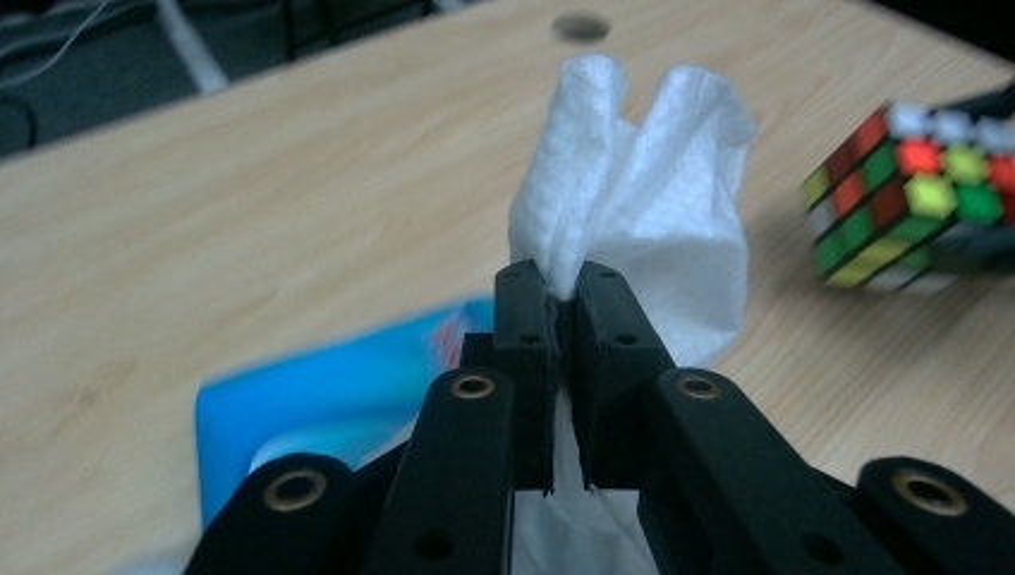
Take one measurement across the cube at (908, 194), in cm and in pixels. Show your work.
Actual span ≈ 7.8 cm
Opposite edges: (908, 104), (908, 288)
Apparent span = 288 - 104 = 184 px
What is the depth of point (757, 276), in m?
0.287
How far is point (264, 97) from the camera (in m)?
0.373
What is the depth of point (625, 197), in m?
0.122
